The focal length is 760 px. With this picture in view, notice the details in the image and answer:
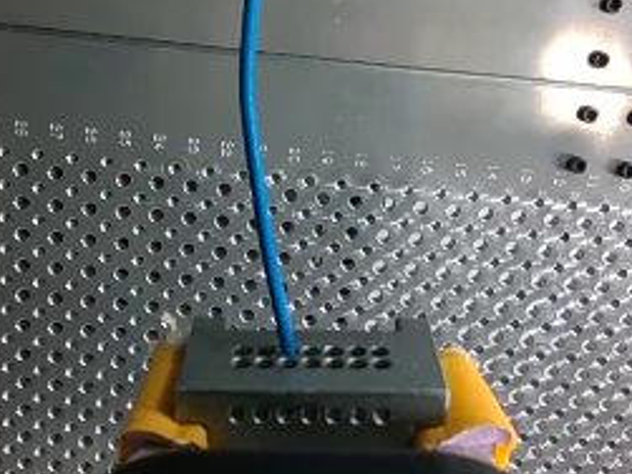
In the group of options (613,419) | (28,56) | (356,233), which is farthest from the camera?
(613,419)

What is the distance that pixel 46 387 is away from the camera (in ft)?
1.604

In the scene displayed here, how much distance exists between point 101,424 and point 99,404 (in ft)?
0.046

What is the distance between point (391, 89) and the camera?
440 mm

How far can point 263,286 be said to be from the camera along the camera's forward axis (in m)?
0.473

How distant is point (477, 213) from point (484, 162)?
3.1cm

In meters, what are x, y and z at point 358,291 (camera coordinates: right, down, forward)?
(0.027, 0.034, 0.475)

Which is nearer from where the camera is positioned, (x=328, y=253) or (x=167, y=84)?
(x=167, y=84)

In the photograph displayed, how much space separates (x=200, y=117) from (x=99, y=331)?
0.152 meters

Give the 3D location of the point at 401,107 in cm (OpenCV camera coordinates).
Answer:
(5.0, -7.5, 44.3)

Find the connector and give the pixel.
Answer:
[308,374]

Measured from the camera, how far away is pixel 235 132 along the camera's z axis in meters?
0.445

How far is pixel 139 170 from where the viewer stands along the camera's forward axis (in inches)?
17.73

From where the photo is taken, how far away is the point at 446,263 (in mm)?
472

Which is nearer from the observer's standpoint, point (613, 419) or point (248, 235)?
point (248, 235)

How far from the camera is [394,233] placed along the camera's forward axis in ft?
1.526

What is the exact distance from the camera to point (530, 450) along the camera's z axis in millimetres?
512

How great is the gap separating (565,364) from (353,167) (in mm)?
190
